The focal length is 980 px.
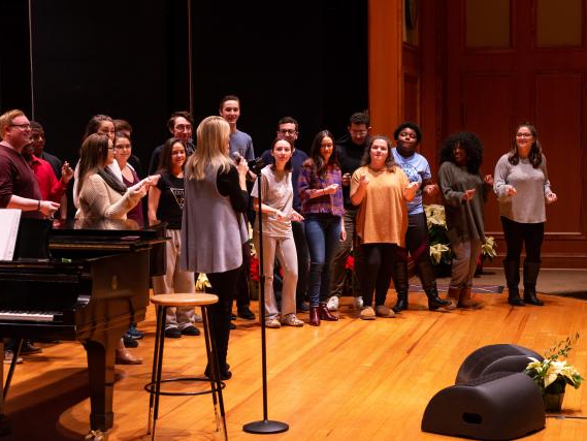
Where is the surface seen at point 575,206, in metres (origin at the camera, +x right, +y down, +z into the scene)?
(3.04, -0.16, 10.66)

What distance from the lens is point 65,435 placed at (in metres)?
4.76

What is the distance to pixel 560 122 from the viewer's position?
35.1ft

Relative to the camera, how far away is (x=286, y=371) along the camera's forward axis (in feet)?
20.0

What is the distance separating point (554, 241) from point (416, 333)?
13.1 feet

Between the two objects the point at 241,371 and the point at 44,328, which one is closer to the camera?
the point at 44,328

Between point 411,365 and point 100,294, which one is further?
point 411,365

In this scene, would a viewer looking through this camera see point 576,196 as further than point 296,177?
Yes

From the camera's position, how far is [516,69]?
10.8 metres

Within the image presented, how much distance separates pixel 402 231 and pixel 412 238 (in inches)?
11.8

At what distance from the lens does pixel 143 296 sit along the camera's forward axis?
495 cm

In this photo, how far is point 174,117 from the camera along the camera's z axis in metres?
7.55

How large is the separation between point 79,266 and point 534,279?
16.8 ft

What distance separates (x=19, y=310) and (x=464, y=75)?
7460 millimetres

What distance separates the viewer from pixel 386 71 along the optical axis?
30.2 ft

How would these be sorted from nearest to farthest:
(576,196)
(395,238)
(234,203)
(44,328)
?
1. (44,328)
2. (234,203)
3. (395,238)
4. (576,196)

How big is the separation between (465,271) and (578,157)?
10.5 ft

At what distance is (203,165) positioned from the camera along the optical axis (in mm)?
5535

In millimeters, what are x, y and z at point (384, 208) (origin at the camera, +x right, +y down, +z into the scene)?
(705, -96, 7646)

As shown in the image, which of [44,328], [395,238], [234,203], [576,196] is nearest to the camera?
[44,328]

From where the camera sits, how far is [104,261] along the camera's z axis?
14.7 feet

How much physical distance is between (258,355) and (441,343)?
131 cm

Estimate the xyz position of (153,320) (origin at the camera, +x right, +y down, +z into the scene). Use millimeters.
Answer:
(-1123, 801, 7870)
